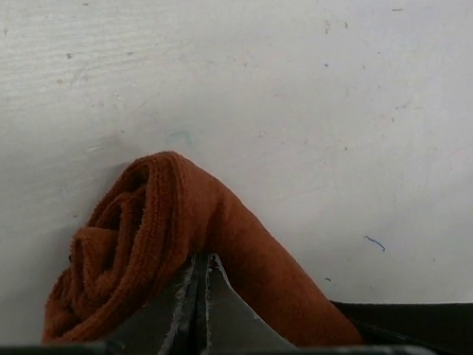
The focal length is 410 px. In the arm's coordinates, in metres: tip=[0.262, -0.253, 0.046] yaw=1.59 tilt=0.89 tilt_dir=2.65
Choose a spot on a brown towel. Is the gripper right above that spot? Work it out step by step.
Brown towel: at (167, 211)
Going straight down, the gripper lands at: (162, 239)
Gap right in the picture ≈ -0.016 m
Gap up in the picture ≈ 0.019 m
Picture right, in the arm's axes = (cos(yaw), sin(yaw)) = (cos(1.59), sin(1.59)) = (-0.019, 1.000)
Picture up, in the arm's axes = (-sin(yaw), cos(yaw)) = (-1.000, -0.019)
Move = gap right * picture right + gap up * picture up = -0.016 * (-0.019, 1.000) + 0.019 * (-1.000, -0.019) = (-0.019, -0.016) m
Target = tip + move = (0.262, -0.253) + (-0.019, -0.016) = (0.243, -0.269) m
Length of the move = sqrt((-0.019)^2 + (-0.016)^2) = 0.025 m
Lined up (within 0.02 m)? 0.025 >= 0.02, so no
